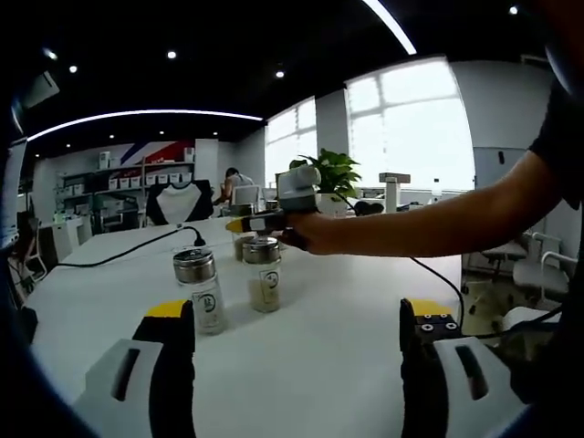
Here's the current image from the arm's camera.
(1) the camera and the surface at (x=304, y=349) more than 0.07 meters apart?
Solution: yes
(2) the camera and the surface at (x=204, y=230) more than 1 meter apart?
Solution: no
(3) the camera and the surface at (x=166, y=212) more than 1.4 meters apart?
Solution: no
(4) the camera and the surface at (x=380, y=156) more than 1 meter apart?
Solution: yes
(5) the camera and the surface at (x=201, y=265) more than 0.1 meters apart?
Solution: yes
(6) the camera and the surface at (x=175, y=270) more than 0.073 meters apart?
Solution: yes
